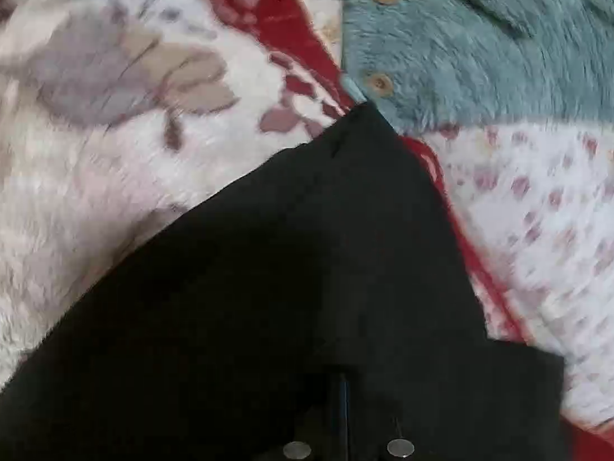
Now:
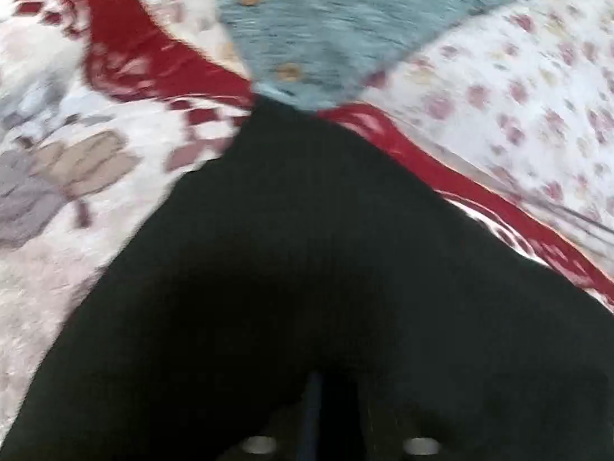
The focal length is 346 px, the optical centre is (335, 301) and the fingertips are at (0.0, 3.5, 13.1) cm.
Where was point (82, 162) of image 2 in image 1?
[179, 70]
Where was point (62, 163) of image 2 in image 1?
[155, 57]
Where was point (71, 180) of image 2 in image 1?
[164, 84]
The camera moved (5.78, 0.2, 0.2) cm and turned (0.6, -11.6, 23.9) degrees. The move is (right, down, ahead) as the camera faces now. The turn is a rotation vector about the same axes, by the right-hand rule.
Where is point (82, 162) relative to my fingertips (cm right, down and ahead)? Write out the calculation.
In image 1: (179, 70)
Lens distortion: too large to triangulate
Depth ≈ 15.4 cm
Right of the camera ≈ -15.2 cm
Down from the camera ≈ -8.3 cm
From the fingertips = (right, down, depth) - fingertips = (-15.2, -8.3, 15.4) - (0.0, 3.5, 13.1) = (-15.2, -11.8, 2.3) cm
If I closed now, would that point be between the fingertips? no
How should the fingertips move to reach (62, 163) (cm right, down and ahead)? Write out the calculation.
In image 1: (155, 57)
Lens distortion: too large to triangulate
Depth ≈ 15.0 cm
Right of the camera ≈ -16.9 cm
Down from the camera ≈ -8.5 cm
From the fingertips = (right, down, depth) - fingertips = (-16.9, -8.5, 15.0) - (0.0, 3.5, 13.1) = (-16.9, -12.0, 1.9) cm
If I closed now, would that point be between the fingertips? no
